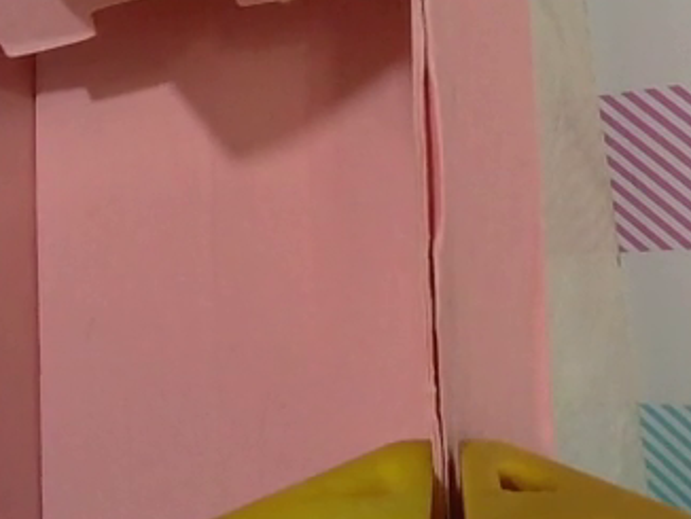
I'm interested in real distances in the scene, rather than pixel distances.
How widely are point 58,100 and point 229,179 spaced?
4.2 cm

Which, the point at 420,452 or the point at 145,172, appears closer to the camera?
the point at 420,452

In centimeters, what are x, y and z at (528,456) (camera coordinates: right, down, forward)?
(1.9, 2.0, 8.5)

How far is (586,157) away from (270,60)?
0.25 m

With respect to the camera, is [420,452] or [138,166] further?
[138,166]

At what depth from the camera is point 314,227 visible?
0.17 meters

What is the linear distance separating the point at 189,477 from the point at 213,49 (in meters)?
0.09

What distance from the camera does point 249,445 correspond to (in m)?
0.17

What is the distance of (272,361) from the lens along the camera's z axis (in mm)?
173

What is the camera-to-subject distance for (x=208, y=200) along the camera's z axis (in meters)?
0.18

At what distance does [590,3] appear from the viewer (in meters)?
0.42

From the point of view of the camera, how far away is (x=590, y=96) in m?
0.40

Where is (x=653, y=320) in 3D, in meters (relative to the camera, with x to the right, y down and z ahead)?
(0.168, 0.034, 0.444)

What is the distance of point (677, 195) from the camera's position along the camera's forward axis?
0.42 meters

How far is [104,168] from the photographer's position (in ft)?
0.60

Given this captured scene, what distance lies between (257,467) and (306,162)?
62 mm

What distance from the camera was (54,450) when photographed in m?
0.18

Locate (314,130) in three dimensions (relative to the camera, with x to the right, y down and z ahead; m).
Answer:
(-0.006, -0.027, 0.172)

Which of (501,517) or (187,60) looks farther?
(187,60)

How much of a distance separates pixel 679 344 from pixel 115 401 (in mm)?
344

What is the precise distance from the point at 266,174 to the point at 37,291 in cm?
5.5
